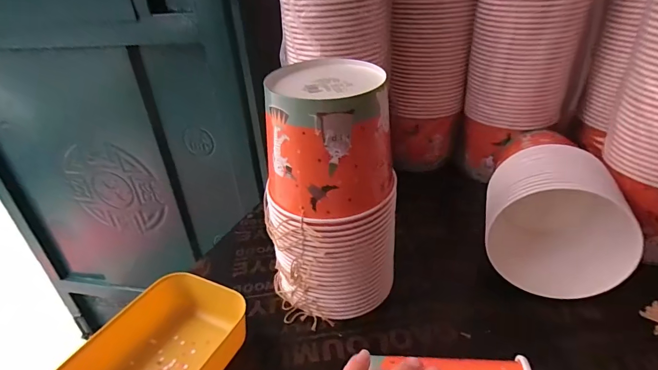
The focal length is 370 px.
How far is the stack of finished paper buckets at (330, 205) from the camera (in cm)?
45.4
